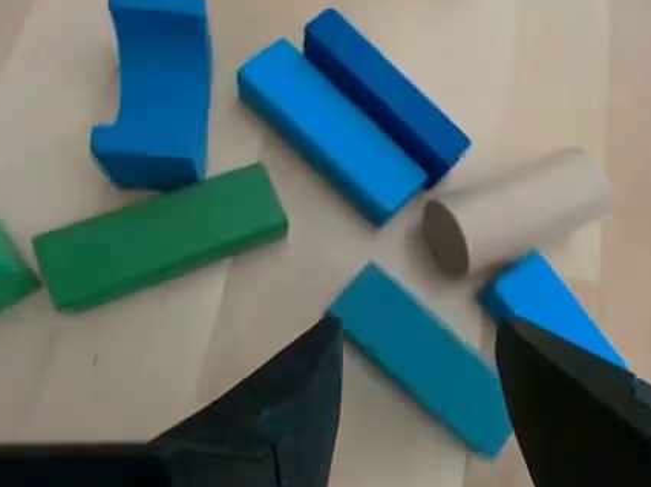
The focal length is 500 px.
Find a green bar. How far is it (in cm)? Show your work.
Position in the image: (114, 254)
Endpoints: (44, 278), (277, 201)
Span in the image = sqrt((277 - 44)^2 + (278 - 201)^2) = 245 px
Real span: about 7.4 cm
Depth = focal length * real span / span in the image = 500 * 7.4 / 245 = 15.1 cm
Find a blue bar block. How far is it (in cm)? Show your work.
Position in the image: (287, 92)
Endpoints: (253, 59), (404, 203)
Span in the image = sqrt((404 - 253)^2 + (203 - 59)^2) = 209 px
Real span: about 7.5 cm
Depth = focal length * real span / span in the image = 500 * 7.5 / 209 = 17.9 cm
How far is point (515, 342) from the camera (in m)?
0.093
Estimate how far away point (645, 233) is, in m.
0.207
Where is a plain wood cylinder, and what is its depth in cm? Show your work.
Position in the image: (495, 218)
Endpoints: (429, 246), (605, 179)
Span in the image = sqrt((605 - 429)^2 + (246 - 179)^2) = 188 px
Real span: about 6.8 cm
Depth = focal length * real span / span in the image = 500 * 6.8 / 188 = 18.1 cm
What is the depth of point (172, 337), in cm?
16.3
